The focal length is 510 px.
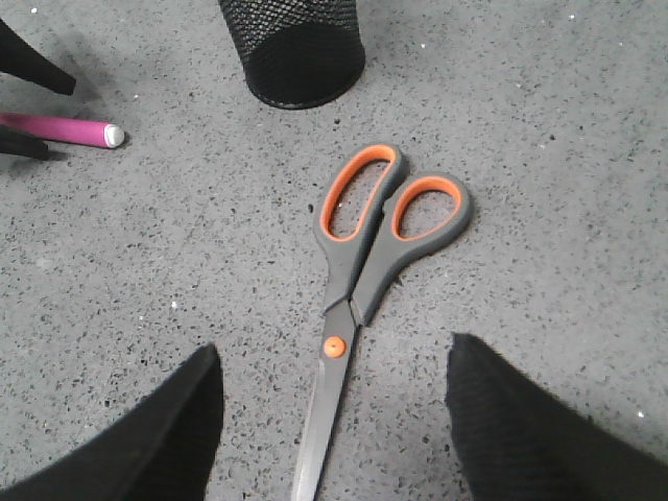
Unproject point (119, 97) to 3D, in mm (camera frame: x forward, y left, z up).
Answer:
(367, 156, 101)

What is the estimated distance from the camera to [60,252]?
0.987 ft

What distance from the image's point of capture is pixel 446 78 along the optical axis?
32.5 centimetres

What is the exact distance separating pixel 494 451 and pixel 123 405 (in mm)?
207

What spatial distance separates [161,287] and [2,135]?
0.146 meters

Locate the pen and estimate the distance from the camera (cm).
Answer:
(73,130), 33.6 cm

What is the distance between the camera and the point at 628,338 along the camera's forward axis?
0.223m

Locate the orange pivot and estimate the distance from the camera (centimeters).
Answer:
(334, 347), 23.5 centimeters

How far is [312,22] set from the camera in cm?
29.6

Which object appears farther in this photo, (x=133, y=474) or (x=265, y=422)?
(x=265, y=422)

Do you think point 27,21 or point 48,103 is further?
point 27,21

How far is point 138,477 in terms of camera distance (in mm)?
67

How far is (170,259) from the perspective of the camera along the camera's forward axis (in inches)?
11.23

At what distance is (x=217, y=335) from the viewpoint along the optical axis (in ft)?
0.842

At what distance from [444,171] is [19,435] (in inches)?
9.73

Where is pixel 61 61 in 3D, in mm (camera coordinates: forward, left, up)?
(402, 216, 139)

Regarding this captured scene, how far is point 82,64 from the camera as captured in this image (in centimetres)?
39.5

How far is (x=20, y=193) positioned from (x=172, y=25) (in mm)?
172
